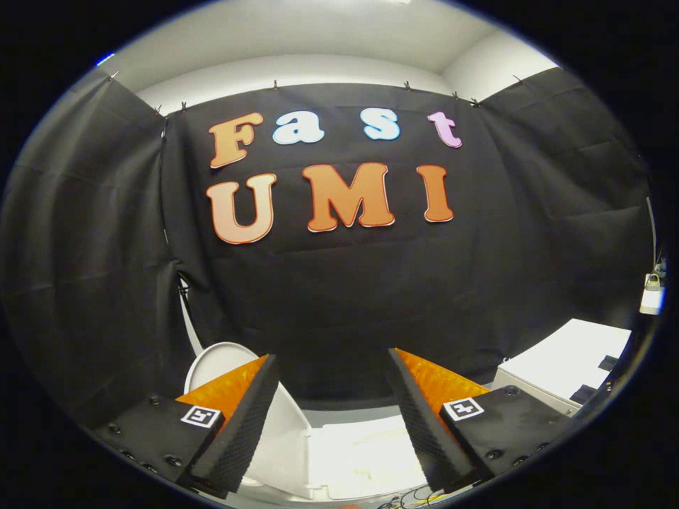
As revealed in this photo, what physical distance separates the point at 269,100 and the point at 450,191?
1.110 m

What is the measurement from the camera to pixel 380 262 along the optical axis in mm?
1049

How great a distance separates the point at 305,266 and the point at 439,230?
2.235 ft

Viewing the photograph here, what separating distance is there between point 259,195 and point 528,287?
5.495ft

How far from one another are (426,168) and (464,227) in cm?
39.7

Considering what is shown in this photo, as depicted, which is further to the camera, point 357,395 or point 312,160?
point 357,395

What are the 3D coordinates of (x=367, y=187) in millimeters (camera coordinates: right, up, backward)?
(128, 348, -1009)

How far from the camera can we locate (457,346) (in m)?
1.145

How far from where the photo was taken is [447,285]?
1.091m

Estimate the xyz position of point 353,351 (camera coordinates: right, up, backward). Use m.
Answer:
(0.079, -0.579, -1.108)

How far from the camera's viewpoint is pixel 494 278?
1.115m

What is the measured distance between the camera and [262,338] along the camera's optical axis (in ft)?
3.568

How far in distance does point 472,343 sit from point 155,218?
1917 millimetres

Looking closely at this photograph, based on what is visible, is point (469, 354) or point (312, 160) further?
point (469, 354)

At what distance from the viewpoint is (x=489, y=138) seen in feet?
3.634

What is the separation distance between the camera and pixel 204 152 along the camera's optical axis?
35.41 inches

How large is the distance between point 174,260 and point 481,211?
166.0 cm

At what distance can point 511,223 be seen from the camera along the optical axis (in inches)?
44.15

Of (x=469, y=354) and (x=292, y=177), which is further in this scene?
(x=469, y=354)

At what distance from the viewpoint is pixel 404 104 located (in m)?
1.031

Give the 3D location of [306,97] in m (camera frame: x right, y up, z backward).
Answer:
(-0.163, 0.961, -0.953)
